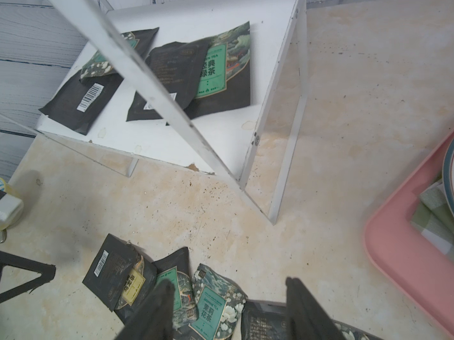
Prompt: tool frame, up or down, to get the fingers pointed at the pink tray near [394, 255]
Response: down

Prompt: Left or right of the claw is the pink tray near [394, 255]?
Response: right

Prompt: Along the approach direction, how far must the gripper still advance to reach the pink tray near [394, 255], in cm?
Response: 10.3cm

